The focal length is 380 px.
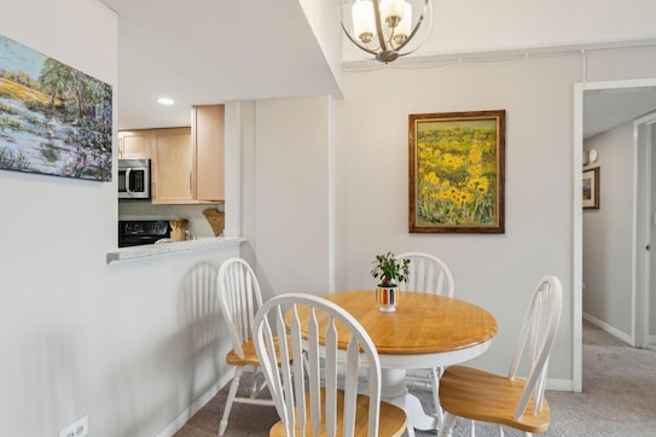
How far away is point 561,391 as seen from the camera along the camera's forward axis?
2517 mm

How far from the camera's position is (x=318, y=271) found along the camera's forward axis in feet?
9.10

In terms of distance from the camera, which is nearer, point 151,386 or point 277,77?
point 151,386

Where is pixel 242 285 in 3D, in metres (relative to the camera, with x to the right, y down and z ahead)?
(-0.53, 0.41, 2.36)

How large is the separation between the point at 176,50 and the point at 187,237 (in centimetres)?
244

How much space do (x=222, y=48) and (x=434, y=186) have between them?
1.62 meters

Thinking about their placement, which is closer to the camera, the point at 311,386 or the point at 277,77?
the point at 311,386

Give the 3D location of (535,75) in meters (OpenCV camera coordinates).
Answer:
(1.43, -0.98, 2.57)

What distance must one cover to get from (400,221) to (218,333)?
1.51 m

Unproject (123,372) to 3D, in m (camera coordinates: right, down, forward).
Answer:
(-0.92, 0.70, 1.74)

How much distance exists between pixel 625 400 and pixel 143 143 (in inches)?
180

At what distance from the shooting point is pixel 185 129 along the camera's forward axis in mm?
3875

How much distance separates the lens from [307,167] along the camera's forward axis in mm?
2793

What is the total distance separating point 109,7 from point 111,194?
795 mm

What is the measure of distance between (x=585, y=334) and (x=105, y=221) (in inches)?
166

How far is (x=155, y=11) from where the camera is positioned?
66.0 inches

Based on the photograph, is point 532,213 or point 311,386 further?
point 532,213

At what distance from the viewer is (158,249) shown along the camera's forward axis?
191 centimetres

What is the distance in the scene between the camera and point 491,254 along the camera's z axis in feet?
8.70

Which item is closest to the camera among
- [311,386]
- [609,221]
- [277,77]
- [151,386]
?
[311,386]

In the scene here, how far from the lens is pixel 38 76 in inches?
50.8

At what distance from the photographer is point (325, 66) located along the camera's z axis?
2.29 metres

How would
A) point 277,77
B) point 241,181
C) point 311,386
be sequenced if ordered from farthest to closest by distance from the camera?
1. point 241,181
2. point 277,77
3. point 311,386
